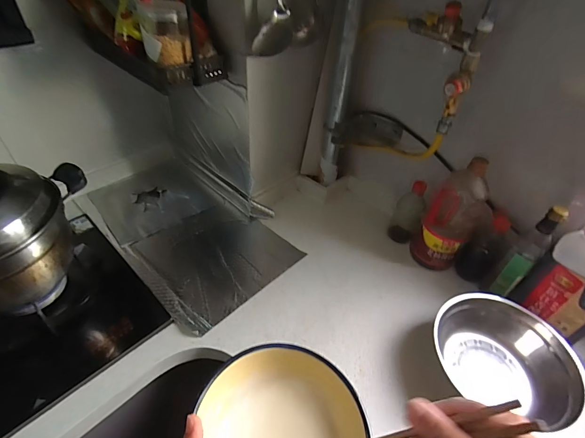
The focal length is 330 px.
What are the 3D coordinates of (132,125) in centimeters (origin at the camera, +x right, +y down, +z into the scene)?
(-49.4, -28.8, 101.8)

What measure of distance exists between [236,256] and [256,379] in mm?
469

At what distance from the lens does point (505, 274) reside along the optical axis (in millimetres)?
755

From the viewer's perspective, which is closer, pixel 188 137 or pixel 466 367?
pixel 466 367

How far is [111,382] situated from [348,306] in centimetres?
48.9

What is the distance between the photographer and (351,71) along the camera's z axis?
0.81 m

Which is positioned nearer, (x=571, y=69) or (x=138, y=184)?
(x=571, y=69)

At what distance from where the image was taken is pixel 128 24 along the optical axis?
0.64 meters

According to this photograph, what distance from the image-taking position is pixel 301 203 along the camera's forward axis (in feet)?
3.36

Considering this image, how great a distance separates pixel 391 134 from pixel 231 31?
1.546 ft

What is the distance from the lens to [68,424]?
0.55 m

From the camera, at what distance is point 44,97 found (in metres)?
0.85

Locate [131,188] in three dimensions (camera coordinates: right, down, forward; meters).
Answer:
(-0.497, -0.095, 1.018)

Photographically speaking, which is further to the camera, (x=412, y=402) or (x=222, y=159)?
(x=222, y=159)

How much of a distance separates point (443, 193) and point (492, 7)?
35.2 cm

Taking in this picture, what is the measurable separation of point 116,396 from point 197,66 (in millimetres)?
640

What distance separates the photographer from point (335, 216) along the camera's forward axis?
1016 millimetres

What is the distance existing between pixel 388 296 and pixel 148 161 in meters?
0.85

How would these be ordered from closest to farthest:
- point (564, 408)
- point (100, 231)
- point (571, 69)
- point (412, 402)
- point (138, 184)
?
point (412, 402) < point (564, 408) < point (571, 69) < point (100, 231) < point (138, 184)

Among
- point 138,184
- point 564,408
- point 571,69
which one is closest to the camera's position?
point 564,408

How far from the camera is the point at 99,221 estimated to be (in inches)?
35.72

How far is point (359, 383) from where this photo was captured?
2.064 ft

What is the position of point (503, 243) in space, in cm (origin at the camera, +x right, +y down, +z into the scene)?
(48.5, 5.7, 75.8)
